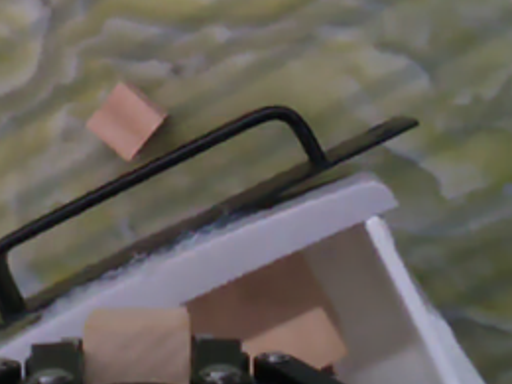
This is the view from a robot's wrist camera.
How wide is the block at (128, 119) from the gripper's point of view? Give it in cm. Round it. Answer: 3 cm
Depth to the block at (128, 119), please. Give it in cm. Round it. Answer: 46 cm
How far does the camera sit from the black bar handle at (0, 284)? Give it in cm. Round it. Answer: 34 cm
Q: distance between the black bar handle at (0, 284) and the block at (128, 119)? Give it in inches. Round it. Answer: 6 in
